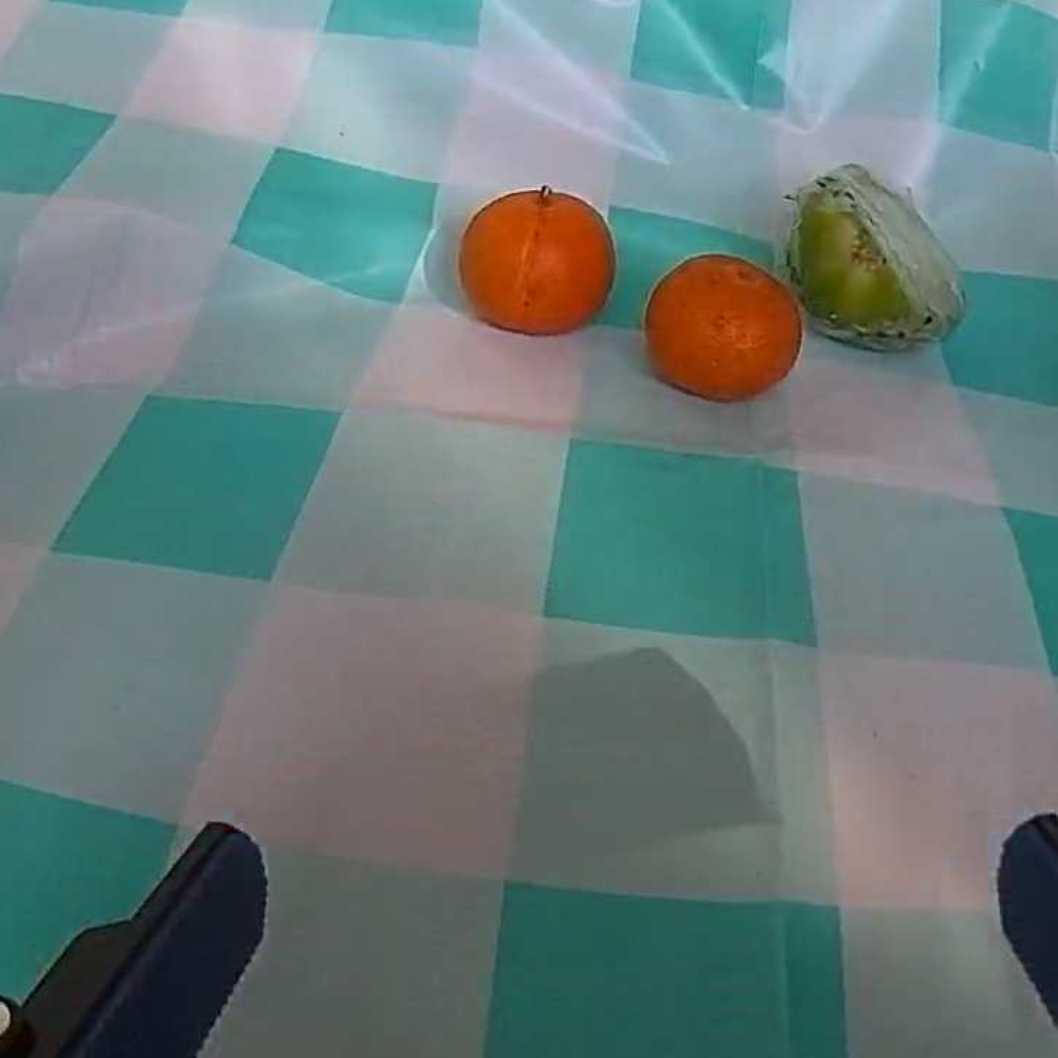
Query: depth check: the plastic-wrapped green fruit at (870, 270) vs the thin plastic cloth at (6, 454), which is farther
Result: The plastic-wrapped green fruit.
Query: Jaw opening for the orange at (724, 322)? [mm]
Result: 41 mm.
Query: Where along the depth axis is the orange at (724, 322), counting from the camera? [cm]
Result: 21.8 cm.
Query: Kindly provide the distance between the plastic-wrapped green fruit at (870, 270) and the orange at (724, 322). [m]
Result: 0.056 m.
